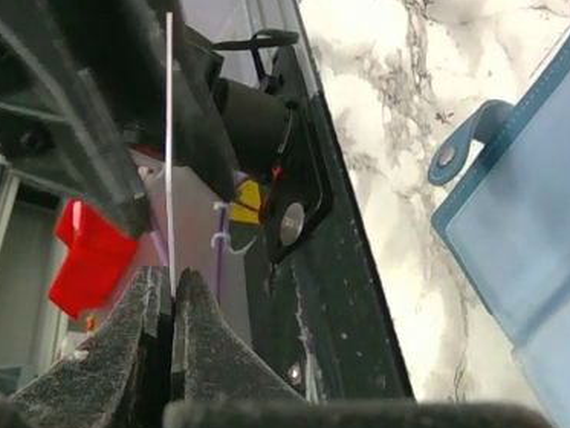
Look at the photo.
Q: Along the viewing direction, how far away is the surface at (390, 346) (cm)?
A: The camera is 33.8 centimeters from the surface at (390, 346).
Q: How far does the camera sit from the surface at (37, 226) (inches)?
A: I'd estimate 98.5 inches.
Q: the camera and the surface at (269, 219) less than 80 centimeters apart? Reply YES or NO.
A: YES.
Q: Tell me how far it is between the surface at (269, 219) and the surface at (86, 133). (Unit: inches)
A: The distance is about 13.1 inches.
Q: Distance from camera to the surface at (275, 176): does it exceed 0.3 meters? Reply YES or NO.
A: YES.
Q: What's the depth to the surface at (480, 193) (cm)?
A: Roughly 28.9 centimeters.
